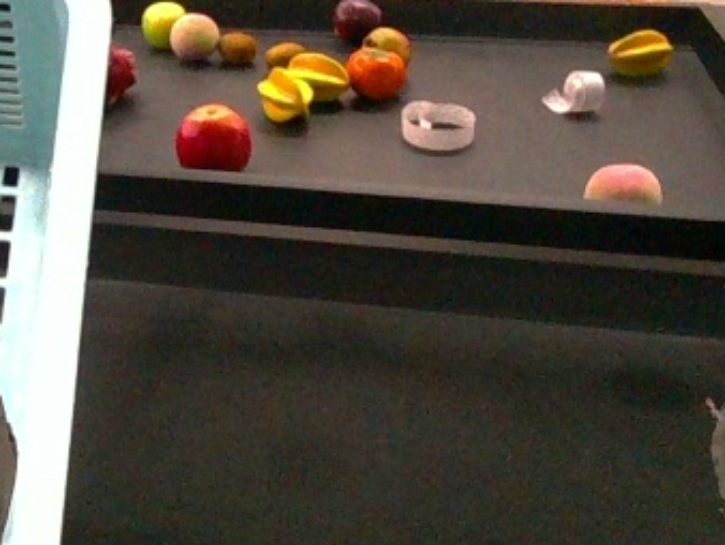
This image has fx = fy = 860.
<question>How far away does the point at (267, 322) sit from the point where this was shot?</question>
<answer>Roughly 31.3 inches.</answer>
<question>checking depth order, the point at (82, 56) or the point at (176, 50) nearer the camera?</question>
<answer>The point at (82, 56) is closest.</answer>
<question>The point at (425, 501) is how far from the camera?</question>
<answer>About 25.2 inches from the camera.</answer>
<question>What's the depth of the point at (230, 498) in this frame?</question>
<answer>Maybe 24.7 inches.</answer>
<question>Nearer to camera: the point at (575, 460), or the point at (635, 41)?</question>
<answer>The nearer one is the point at (575, 460).</answer>
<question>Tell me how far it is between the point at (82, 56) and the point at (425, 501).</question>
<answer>They're about 17.3 inches apart.</answer>
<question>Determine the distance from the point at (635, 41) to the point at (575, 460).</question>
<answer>Straight line: 33.0 inches.</answer>
